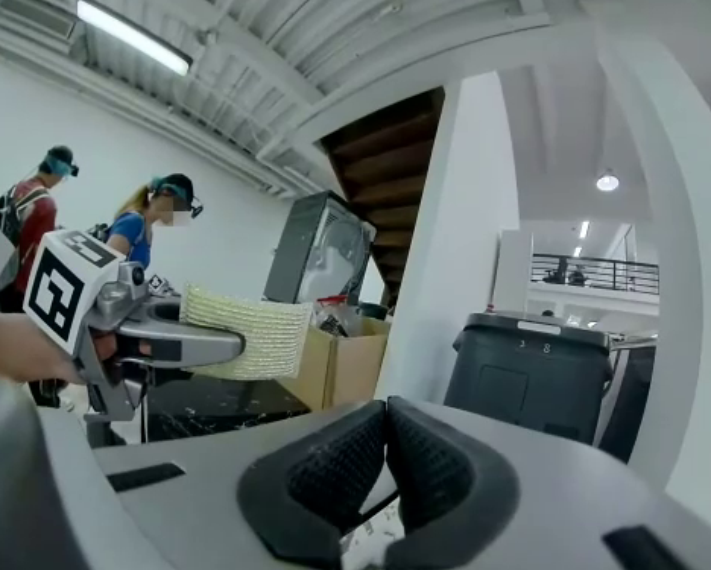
- the dark bin at (543, 374) depth value (m): 0.57
- direct distance pixel (467, 114)–the dark bin at (543, 374) (m): 1.45
- estimated depth of pixel (467, 114) (m): 1.11
